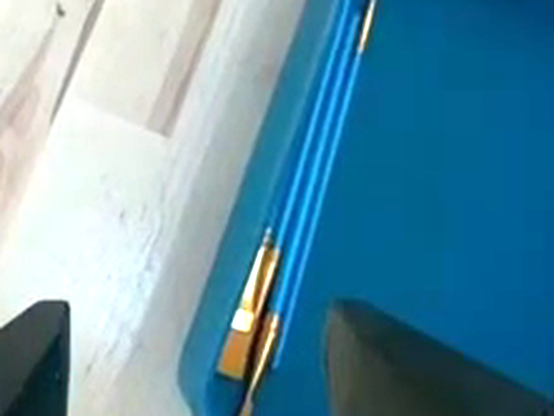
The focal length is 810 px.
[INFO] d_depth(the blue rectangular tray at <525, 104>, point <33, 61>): 3 inches
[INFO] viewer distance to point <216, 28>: 13 inches
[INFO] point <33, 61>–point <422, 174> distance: 6 inches
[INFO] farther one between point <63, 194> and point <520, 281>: point <520, 281>
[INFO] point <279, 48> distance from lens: 13 inches
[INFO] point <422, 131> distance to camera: 14 inches
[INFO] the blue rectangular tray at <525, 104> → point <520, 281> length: 3 inches
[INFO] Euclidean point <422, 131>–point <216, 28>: 4 inches
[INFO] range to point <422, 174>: 14 inches
